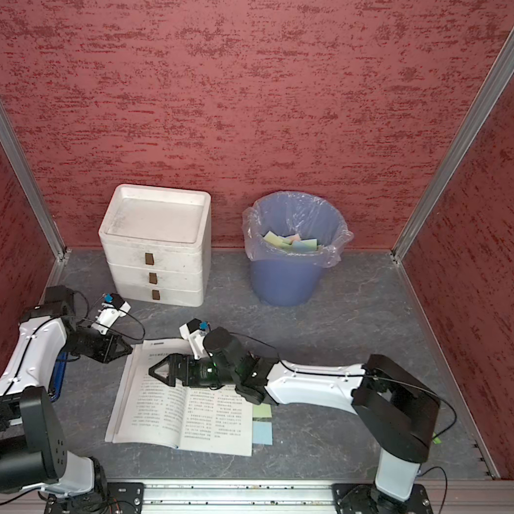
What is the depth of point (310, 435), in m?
0.847
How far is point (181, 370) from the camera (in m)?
0.723
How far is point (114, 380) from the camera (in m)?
0.927
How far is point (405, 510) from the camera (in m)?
0.640
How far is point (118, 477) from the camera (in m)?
0.788
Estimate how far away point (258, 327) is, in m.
1.042
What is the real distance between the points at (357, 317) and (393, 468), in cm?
54.1
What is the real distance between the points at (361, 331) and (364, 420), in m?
0.585
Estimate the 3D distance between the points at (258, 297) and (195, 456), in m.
0.482
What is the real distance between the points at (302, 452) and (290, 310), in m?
0.400
